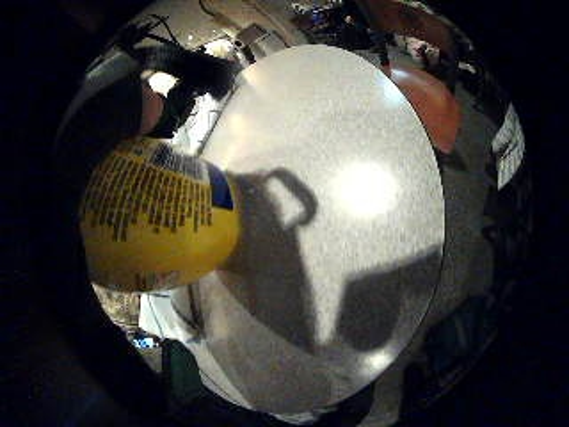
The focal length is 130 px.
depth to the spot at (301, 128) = 6.1 centimeters
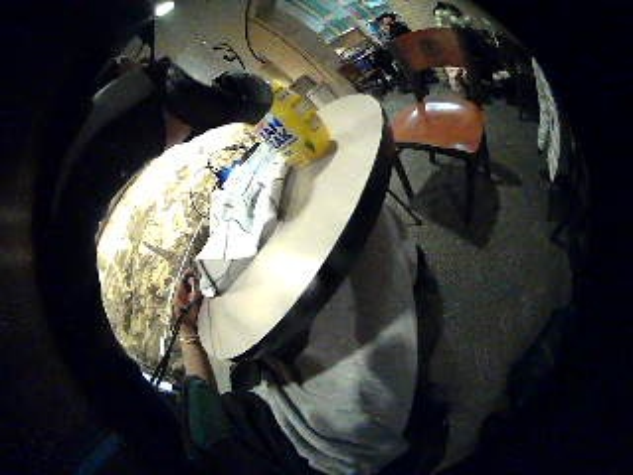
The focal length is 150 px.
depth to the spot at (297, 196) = 16.8 centimeters
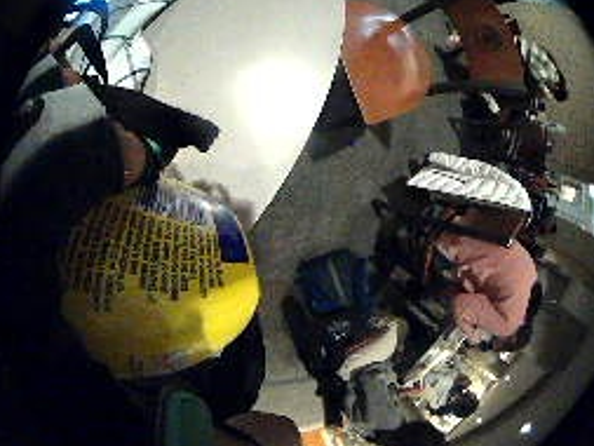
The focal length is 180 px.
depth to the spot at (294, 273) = 110.1 centimeters
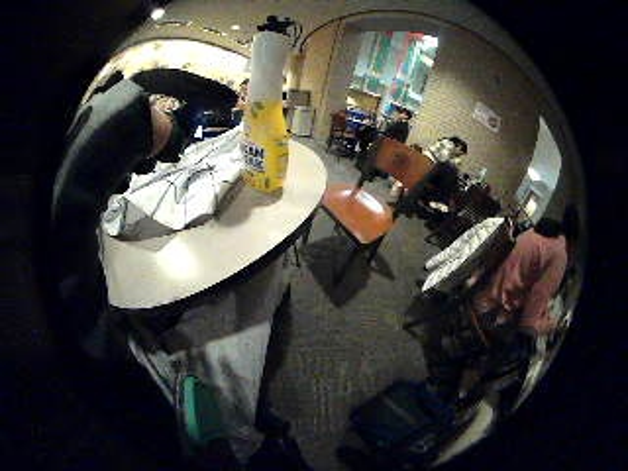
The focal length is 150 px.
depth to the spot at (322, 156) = 232.8 centimeters
